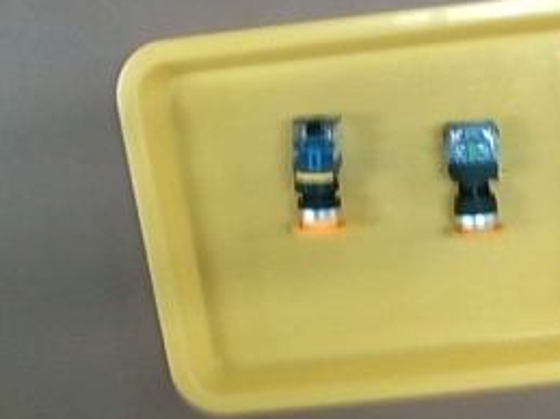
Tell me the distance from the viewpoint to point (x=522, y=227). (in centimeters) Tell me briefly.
Relative to the camera, point (x=522, y=227) sits at a depth of 57 centimeters.
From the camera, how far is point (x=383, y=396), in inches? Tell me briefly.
The camera sees point (x=383, y=396) at a depth of 23 inches.
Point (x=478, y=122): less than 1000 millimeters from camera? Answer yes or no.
Yes
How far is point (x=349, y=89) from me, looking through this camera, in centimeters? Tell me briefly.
In camera coordinates, point (x=349, y=89) has a depth of 57 centimeters.
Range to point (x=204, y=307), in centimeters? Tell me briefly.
The distance from the camera to point (x=204, y=307) is 63 centimeters.
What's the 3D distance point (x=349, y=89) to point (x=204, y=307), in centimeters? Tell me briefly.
Going straight from point (x=349, y=89) to point (x=204, y=307) covers 19 centimeters.
